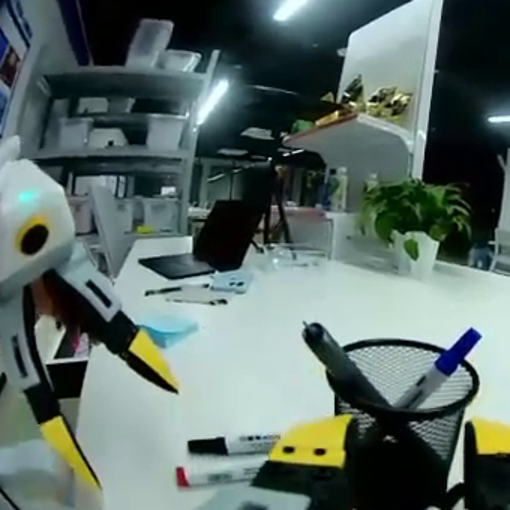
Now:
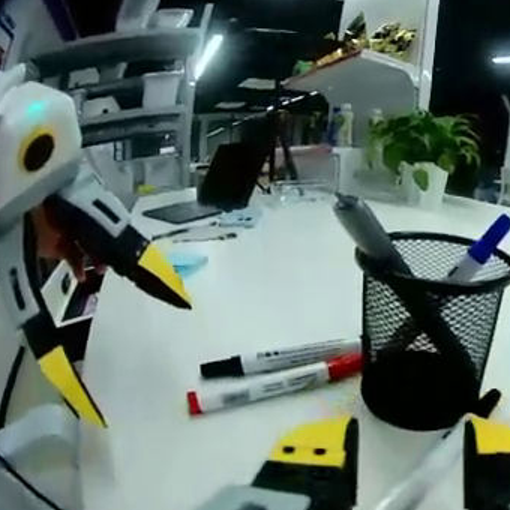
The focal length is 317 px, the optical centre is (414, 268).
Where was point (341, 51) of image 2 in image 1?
[338, 114]
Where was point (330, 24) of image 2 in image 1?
[331, 81]
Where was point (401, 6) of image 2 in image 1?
[398, 68]
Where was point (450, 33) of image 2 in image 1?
[447, 92]
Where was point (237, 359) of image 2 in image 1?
[222, 440]
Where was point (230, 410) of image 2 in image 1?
[215, 486]
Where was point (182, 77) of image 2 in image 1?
[185, 122]
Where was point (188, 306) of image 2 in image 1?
[175, 391]
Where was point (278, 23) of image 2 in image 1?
[279, 78]
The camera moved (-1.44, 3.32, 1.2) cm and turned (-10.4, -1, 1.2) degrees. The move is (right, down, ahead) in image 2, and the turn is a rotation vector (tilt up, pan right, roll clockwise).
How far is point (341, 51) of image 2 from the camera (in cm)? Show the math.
In image 1: (338, 114)
Lens distortion: too large to triangulate
Depth ≈ 95.7 cm
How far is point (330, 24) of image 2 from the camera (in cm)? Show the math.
In image 1: (331, 81)
Lens distortion: too large to triangulate
Depth ≈ 287.7 cm
